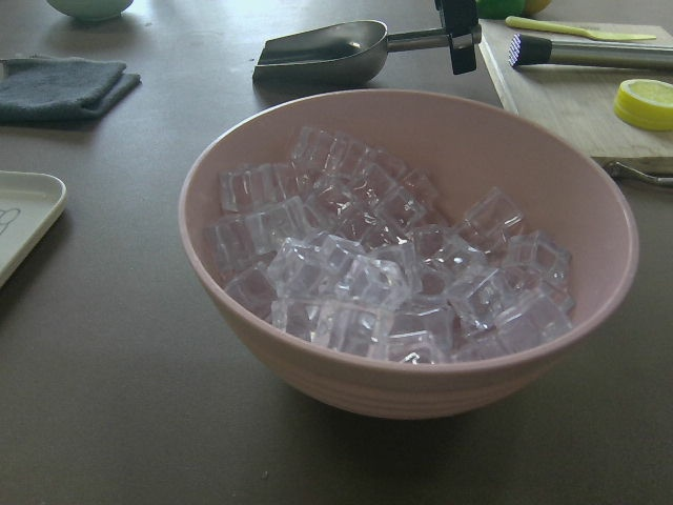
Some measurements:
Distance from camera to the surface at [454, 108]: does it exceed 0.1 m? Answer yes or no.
Yes.

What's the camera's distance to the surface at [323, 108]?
0.291 m.

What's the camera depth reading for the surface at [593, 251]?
0.226 m.

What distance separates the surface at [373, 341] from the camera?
0.176 m.

